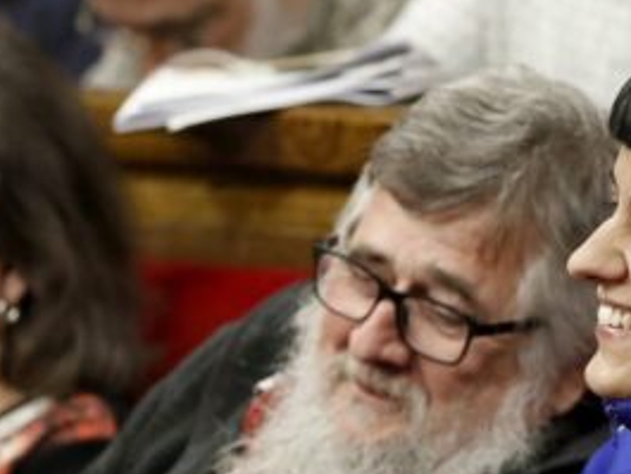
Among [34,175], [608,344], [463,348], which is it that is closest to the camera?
[608,344]

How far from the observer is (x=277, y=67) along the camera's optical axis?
5.75 metres

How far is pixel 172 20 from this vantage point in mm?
6742

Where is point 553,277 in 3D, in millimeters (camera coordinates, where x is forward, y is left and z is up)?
(4377, -179, -30)

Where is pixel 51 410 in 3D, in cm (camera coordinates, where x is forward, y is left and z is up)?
(528, 24, -16)

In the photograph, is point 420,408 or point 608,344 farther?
point 420,408

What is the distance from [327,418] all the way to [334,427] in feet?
0.09

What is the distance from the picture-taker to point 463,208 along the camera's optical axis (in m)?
4.38

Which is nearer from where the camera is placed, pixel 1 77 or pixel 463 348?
pixel 463 348

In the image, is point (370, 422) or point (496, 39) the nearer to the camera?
point (370, 422)

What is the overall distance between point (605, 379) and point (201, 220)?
2.07 metres

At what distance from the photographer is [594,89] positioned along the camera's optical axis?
5886mm

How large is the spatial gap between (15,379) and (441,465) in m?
1.09

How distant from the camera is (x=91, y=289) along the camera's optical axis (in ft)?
17.9

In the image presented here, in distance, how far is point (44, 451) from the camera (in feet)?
17.0

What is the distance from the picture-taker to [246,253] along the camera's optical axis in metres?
5.63

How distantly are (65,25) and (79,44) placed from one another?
85 millimetres

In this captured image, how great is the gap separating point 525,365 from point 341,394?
0.54 ft

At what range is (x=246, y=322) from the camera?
4977 mm

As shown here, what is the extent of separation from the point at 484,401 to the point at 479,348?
0.18 ft

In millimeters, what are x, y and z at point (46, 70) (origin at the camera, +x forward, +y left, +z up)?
(5545, 256, 159)

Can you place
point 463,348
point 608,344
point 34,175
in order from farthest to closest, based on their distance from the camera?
point 34,175
point 463,348
point 608,344

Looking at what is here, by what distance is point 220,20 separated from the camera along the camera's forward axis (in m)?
6.78
